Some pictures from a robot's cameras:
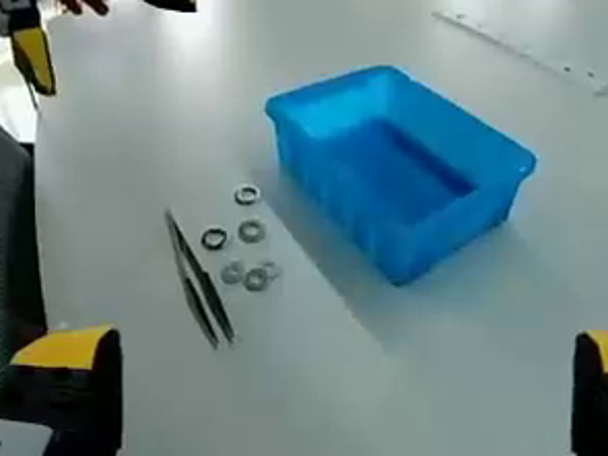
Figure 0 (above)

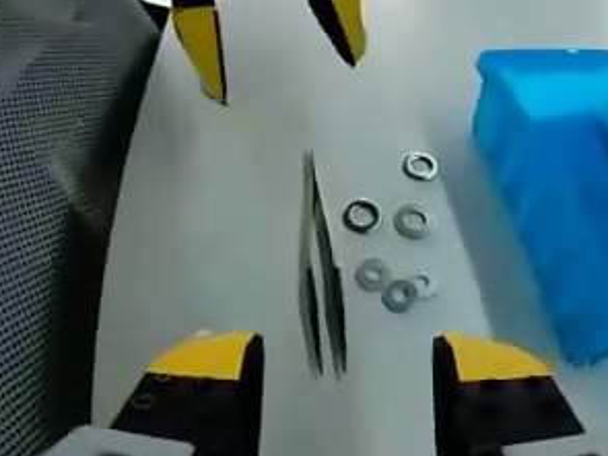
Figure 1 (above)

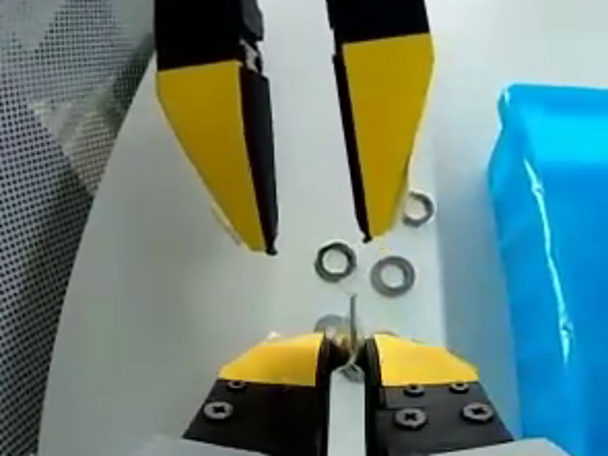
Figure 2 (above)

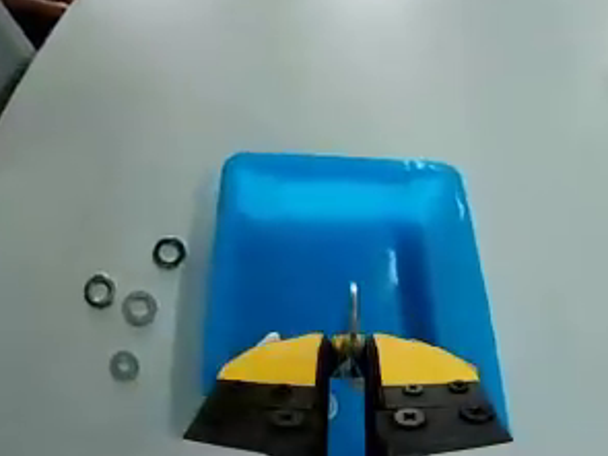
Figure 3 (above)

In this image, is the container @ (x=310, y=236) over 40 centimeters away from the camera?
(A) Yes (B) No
(B) No
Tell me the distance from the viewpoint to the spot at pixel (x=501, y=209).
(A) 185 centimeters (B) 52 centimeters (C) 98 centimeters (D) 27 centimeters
(D) 27 centimeters
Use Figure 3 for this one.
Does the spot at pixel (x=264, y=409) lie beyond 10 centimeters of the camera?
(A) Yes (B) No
(B) No
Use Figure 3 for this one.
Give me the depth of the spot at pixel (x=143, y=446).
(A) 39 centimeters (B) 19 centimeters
(B) 19 centimeters
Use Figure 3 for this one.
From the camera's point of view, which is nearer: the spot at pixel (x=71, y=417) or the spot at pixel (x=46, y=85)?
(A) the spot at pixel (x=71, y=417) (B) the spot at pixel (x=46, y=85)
(A) the spot at pixel (x=71, y=417)
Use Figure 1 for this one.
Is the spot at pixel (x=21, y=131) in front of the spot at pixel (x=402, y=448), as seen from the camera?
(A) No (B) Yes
(A) No
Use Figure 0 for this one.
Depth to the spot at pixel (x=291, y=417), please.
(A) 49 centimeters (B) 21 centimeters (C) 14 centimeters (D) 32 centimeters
(B) 21 centimeters
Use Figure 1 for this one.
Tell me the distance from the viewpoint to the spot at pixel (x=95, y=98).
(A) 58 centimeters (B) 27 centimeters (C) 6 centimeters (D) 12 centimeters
(B) 27 centimeters
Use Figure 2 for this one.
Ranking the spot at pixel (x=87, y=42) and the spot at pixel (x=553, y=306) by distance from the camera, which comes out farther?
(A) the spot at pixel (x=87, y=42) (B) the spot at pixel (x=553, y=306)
(A) the spot at pixel (x=87, y=42)
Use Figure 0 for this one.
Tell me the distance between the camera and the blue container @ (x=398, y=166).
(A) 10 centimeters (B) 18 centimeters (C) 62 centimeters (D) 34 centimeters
(D) 34 centimeters
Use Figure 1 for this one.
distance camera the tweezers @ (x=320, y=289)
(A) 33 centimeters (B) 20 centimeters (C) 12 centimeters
(B) 20 centimeters
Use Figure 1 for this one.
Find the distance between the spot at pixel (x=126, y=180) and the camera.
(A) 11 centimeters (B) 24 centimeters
(B) 24 centimeters
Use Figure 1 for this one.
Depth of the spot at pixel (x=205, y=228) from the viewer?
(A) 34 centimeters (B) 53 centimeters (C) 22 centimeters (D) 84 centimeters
(C) 22 centimeters
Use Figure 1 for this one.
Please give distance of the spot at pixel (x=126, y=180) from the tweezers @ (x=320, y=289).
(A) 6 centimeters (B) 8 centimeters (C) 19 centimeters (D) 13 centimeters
(D) 13 centimeters
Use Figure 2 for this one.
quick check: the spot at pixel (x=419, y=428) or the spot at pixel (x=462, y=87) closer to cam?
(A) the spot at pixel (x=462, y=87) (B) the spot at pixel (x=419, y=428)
(B) the spot at pixel (x=419, y=428)
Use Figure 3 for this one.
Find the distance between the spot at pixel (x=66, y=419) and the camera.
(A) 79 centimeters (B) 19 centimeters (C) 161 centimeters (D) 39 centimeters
(B) 19 centimeters
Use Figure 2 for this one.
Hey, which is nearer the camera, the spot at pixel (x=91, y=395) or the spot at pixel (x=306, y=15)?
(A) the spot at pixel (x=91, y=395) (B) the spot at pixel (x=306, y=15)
(A) the spot at pixel (x=91, y=395)
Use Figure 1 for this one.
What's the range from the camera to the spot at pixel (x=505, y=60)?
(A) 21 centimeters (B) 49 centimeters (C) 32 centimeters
(A) 21 centimeters
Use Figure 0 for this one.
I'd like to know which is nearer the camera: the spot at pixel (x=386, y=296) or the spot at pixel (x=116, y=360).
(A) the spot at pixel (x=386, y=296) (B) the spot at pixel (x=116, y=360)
(B) the spot at pixel (x=116, y=360)
